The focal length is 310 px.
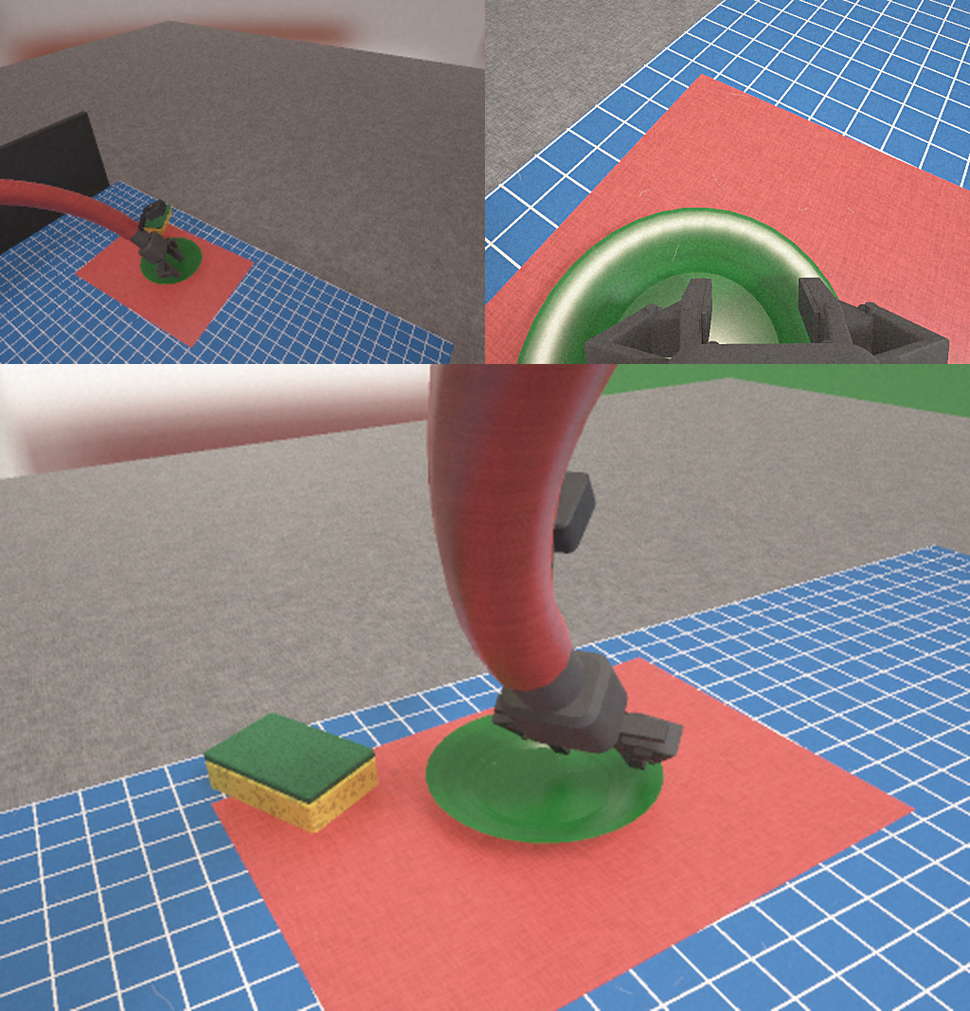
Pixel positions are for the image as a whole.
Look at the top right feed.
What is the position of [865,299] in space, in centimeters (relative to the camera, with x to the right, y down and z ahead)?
(8.0, 6.8, 17.9)

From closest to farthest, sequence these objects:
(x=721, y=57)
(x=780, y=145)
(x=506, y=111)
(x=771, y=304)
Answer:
(x=771, y=304), (x=780, y=145), (x=721, y=57), (x=506, y=111)

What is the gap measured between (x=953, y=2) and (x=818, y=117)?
9.78 inches

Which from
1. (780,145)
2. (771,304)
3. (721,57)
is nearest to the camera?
(771,304)

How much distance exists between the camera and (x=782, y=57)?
287 mm

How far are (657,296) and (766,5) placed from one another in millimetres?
304

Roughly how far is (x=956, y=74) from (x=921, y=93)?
0.05 metres

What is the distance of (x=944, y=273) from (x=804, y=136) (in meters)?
0.13

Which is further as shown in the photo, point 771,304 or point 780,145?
point 780,145

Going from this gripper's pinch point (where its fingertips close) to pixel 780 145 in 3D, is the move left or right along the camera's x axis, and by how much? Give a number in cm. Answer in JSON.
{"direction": "right", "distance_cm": 2.6}

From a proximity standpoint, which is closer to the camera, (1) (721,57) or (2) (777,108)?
(2) (777,108)

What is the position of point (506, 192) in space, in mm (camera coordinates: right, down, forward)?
(-147, 7, 207)

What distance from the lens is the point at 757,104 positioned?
0.25m

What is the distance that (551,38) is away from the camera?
134.1 centimetres

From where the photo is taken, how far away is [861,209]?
20.9 centimetres

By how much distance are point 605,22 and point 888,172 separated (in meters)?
1.54

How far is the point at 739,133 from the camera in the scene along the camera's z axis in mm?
238

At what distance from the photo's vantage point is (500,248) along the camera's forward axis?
0.19m

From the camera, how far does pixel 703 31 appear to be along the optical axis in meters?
0.30

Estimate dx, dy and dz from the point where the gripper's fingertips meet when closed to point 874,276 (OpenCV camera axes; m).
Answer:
(0.074, 0.000, 0.029)

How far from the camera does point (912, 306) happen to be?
0.18 m

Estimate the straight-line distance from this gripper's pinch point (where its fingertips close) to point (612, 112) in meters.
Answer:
0.18

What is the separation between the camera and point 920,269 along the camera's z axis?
18.9cm

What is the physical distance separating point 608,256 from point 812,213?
5.04 inches

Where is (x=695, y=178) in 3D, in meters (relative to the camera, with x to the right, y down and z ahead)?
(-0.022, -0.002, 0.216)

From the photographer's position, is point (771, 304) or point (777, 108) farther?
point (777, 108)
